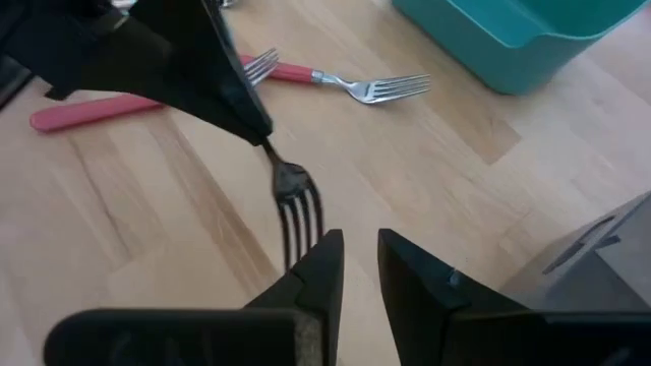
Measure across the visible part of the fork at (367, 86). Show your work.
Actual size: about 12.1 cm
Opposite edges: (289, 80), (425, 91)
Size in the image = sqrt((425 - 289)^2 + (91 - 80)^2) = 136 px
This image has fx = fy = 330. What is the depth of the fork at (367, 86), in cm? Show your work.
Depth = focal length * actual size / size in the image = 330 * 12.1 / 136 = 29.4 cm
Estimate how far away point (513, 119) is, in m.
0.288
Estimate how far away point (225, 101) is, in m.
0.139
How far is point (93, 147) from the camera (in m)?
0.244
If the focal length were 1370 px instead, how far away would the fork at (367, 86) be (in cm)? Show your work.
Depth = focal length * actual size / size in the image = 1370 * 12.1 / 136 = 121.9 cm
